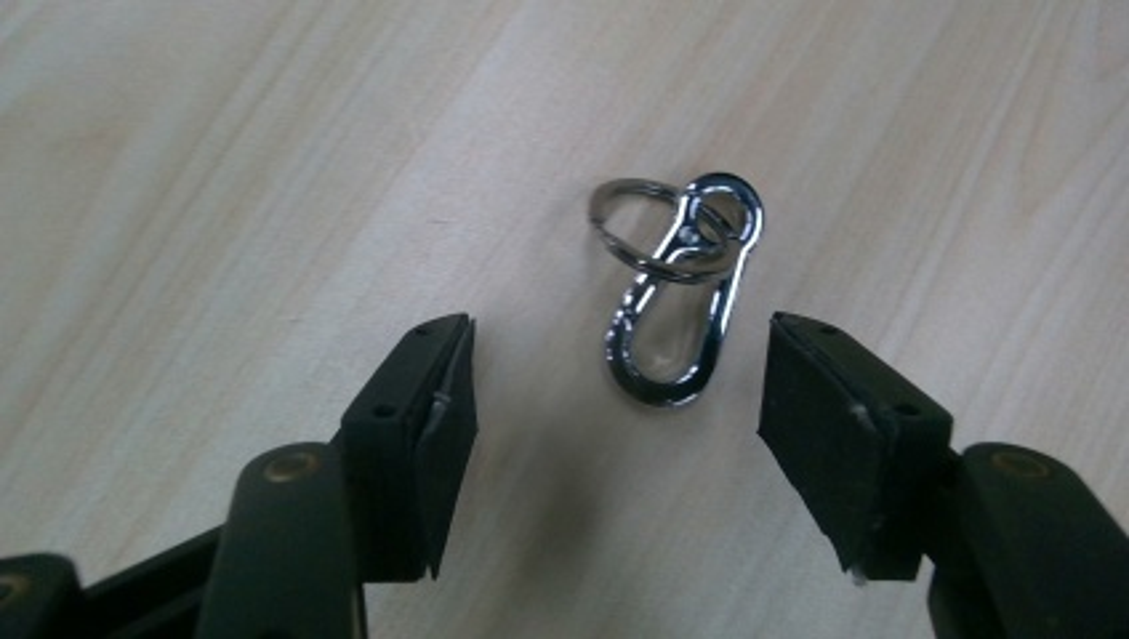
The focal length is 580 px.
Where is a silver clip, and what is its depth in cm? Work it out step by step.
Pixel: (696, 259)
Edges: (674, 187), (688, 399)
Span in the image = √((688 − 674)² + (399 − 187)²) = 212 px
Real span ≈ 4.5 cm
Depth = focal length × real span / span in the image = 580 × 4.5 / 212 = 12.3 cm
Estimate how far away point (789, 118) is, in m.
0.13
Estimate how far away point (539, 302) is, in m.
0.12
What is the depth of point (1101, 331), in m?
0.13
